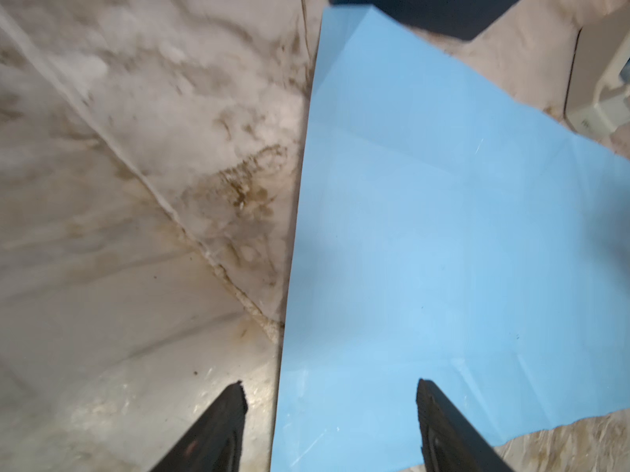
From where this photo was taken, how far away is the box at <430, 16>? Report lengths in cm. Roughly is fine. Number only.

18

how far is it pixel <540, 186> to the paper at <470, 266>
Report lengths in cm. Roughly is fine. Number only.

12

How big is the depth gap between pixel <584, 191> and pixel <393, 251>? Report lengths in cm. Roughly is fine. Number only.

9

